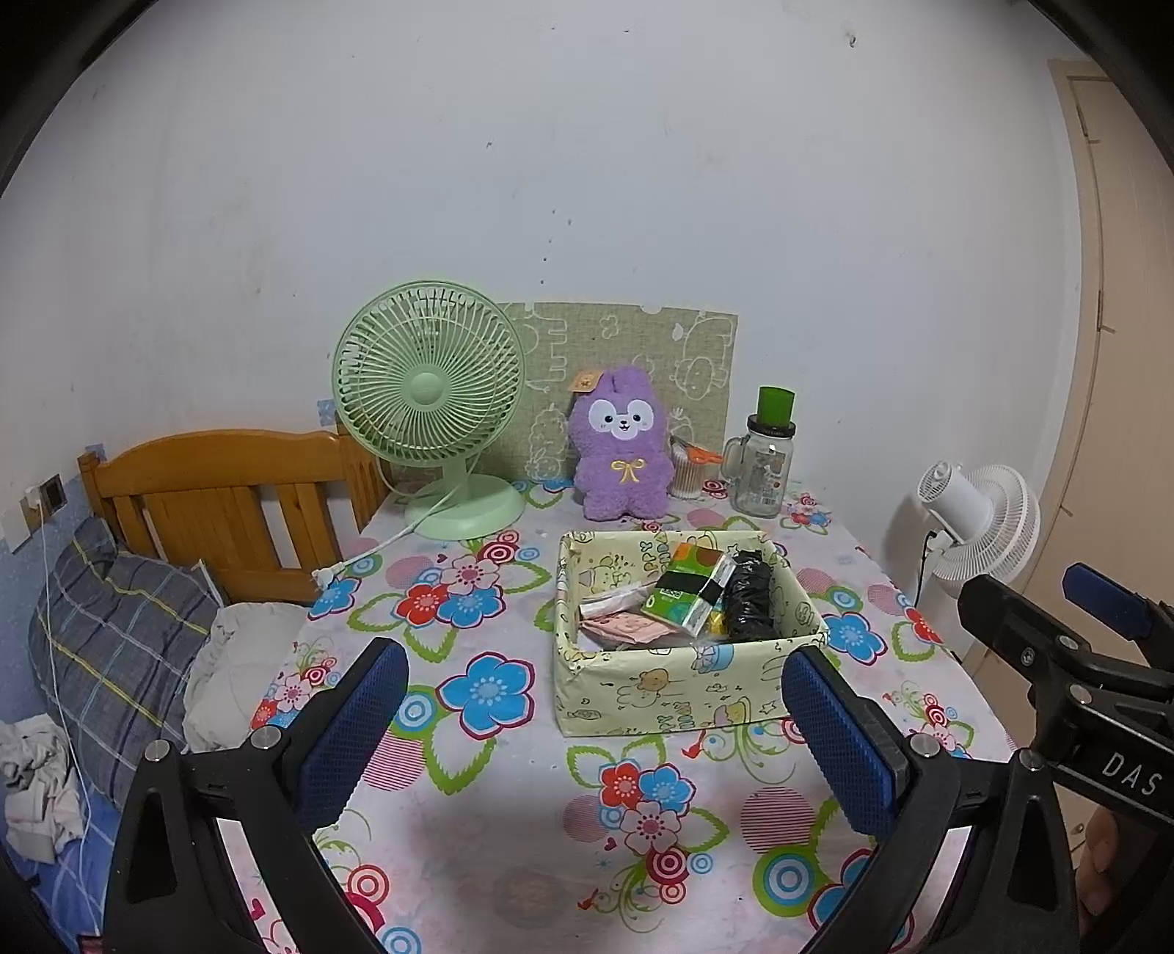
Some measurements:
- Starting from the centre of the picture, which direction leads toward the green lid, right or left?
- Right.
- Rotating the image by a full turn, which half holds the green lid, left or right?
- Right.
